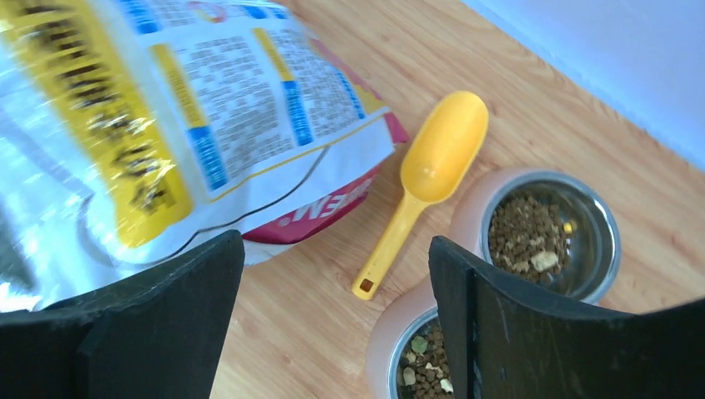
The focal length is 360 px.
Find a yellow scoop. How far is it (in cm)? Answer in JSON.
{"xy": [449, 139], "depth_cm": 34.3}
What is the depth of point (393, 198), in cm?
38.6
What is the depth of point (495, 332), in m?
0.08
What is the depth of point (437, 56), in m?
0.41
